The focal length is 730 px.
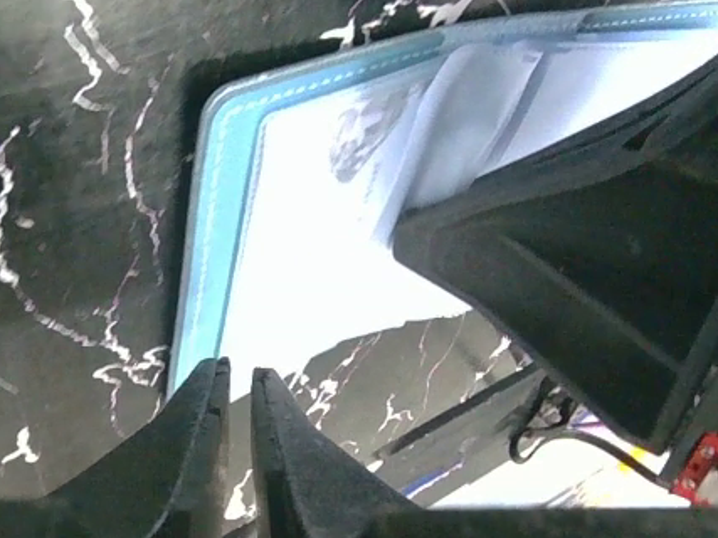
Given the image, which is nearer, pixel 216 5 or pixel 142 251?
pixel 216 5

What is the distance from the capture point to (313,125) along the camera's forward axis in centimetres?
15.0

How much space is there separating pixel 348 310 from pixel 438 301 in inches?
1.74

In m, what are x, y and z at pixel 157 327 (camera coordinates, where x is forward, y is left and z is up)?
(0.168, 0.048, -0.014)

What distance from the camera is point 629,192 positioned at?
14.5 centimetres

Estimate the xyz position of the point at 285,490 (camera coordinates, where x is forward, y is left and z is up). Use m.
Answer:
(0.080, 0.008, -0.025)

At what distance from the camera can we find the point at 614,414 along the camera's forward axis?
15.9 centimetres

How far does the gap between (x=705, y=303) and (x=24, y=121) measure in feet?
0.410

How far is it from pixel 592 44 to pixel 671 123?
6.5 centimetres

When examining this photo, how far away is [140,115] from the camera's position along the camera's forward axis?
0.402 feet

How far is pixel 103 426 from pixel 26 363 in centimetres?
4.2

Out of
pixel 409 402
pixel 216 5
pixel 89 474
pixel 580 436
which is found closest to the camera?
pixel 89 474

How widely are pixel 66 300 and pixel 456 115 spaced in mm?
98

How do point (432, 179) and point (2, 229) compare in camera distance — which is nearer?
point (2, 229)

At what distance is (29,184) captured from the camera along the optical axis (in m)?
0.117

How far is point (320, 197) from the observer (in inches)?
6.64

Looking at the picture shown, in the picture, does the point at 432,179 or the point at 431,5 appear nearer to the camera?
the point at 431,5

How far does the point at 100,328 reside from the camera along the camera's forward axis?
15.4 cm

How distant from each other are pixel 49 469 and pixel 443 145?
13.1 cm

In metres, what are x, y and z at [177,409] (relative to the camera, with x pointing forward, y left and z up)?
(0.110, 0.028, -0.022)

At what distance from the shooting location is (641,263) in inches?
5.94

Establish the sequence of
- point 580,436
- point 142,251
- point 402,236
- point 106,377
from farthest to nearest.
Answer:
point 580,436 > point 402,236 > point 106,377 > point 142,251

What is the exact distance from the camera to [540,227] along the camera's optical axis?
0.164m
